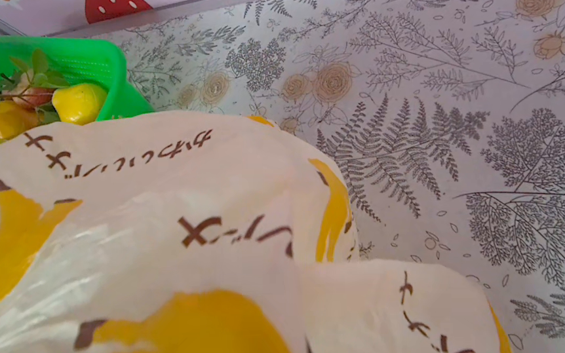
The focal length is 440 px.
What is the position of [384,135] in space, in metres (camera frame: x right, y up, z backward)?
(0.084, 0.034, -0.365)

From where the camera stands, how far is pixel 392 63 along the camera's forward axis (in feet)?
1.246

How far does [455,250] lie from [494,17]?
177 millimetres

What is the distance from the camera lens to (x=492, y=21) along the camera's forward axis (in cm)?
34.4

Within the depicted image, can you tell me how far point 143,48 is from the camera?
0.582 meters

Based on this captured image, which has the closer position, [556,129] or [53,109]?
[556,129]

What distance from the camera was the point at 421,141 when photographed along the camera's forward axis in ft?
1.140

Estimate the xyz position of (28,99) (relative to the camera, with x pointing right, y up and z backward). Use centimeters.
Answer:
(-32.8, 9.5, -55.6)

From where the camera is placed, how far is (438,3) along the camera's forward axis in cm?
37.2

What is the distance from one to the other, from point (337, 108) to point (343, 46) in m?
0.061

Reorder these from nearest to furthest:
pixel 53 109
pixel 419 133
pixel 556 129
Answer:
pixel 556 129, pixel 419 133, pixel 53 109

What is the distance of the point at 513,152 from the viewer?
312mm

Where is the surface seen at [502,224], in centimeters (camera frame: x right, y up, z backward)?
(14.6, -2.7, -30.5)

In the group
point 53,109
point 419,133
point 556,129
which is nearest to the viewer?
point 556,129

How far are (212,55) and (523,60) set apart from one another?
326 mm

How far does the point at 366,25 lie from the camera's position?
40.5 cm

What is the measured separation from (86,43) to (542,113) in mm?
441

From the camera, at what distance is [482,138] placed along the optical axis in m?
0.325

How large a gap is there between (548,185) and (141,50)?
0.496 meters

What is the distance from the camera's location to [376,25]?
1.308 feet
